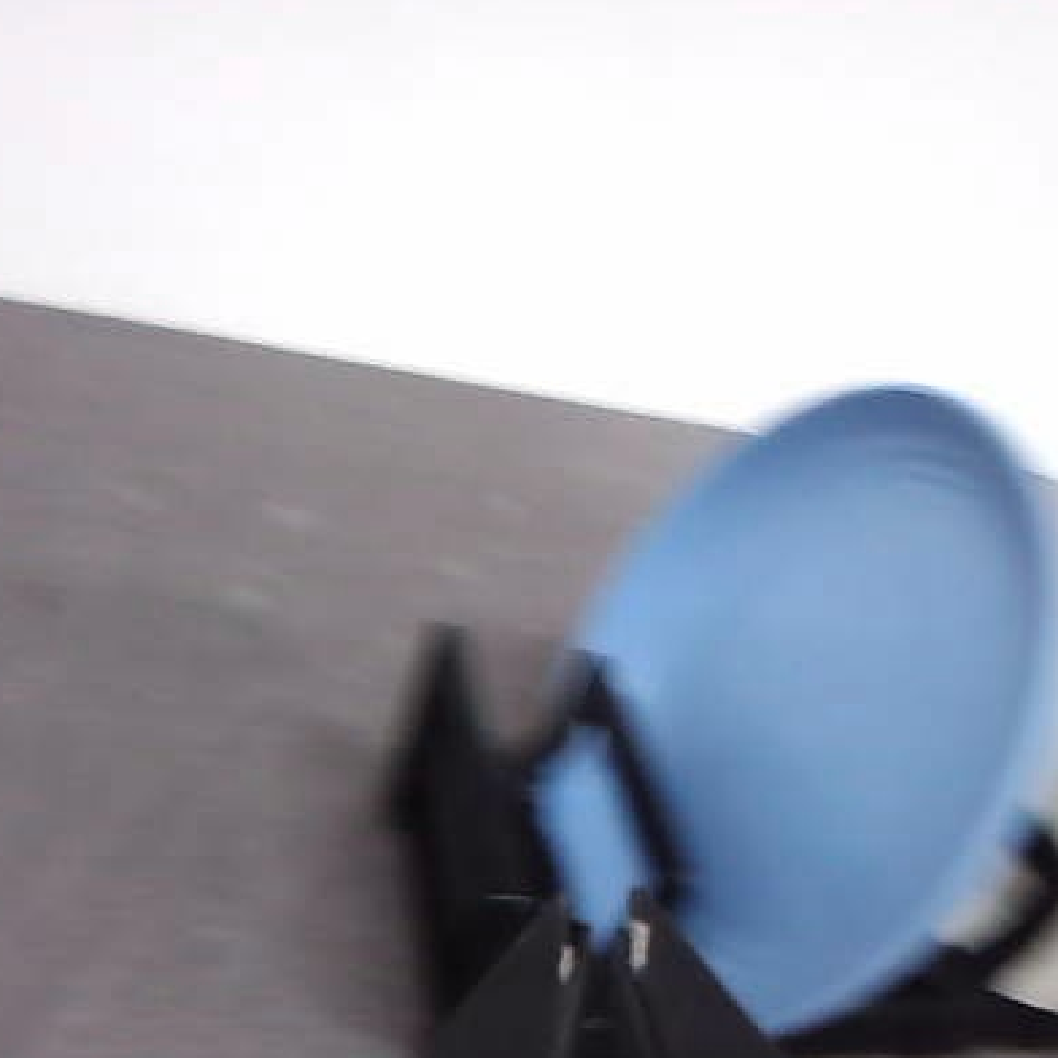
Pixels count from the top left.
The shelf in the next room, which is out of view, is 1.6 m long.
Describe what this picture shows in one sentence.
A black gripper holds a round blue plate above a blurry grey-brown surface, with a bright white area behind.
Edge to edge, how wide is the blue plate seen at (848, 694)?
About 161 millimetres.
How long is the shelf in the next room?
The shelf in the next room is 1.6 m long.
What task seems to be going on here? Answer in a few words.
Gripping and moving a plate
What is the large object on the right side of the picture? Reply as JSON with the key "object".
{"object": "blue plate"}
